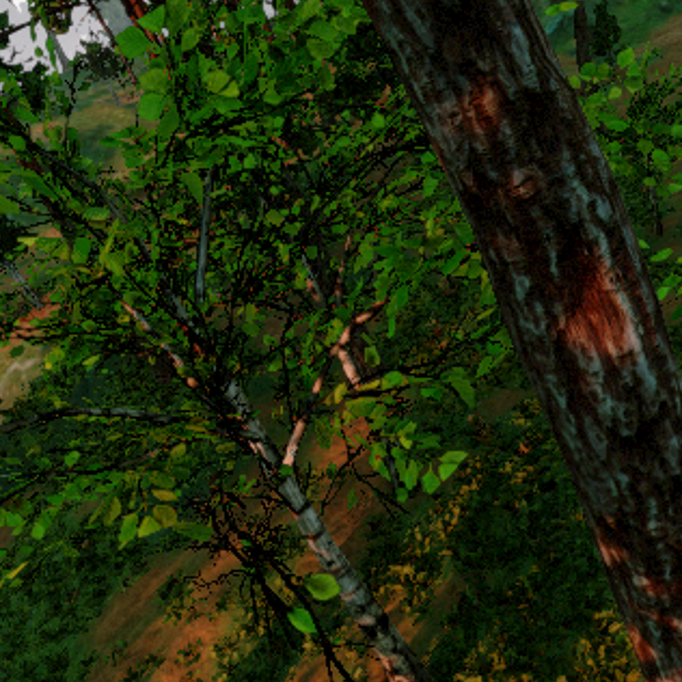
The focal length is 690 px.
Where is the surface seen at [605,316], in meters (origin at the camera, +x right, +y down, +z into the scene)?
(1.30, -0.11, 3.27)

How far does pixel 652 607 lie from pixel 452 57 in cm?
348

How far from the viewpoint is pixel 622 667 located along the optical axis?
909 cm

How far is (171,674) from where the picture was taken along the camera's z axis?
53.4ft

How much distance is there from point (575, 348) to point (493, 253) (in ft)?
2.04

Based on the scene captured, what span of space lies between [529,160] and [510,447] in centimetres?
1381

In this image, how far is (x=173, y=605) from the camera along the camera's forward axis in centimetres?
1842

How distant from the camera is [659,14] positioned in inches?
1682

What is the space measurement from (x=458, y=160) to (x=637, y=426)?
162 cm

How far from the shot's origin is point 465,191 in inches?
133

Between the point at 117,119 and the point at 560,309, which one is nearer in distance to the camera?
the point at 560,309

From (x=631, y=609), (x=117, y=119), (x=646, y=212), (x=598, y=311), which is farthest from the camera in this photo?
(x=117, y=119)

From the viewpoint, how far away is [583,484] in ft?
12.7

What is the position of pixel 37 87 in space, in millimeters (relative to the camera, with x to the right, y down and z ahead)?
(-11083, -9194, 30494)

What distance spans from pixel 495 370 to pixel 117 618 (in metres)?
12.6

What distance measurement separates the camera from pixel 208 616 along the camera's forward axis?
17264 millimetres

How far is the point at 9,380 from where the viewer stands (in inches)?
1511

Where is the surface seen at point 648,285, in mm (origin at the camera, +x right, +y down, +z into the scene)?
(1574, -272, 3395)

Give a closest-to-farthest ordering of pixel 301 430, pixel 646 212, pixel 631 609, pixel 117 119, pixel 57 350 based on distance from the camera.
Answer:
pixel 631 609, pixel 301 430, pixel 57 350, pixel 646 212, pixel 117 119

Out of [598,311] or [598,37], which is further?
[598,37]

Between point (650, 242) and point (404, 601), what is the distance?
15405mm

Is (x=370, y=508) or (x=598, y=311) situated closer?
(x=598, y=311)

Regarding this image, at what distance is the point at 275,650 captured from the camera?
14.9 metres
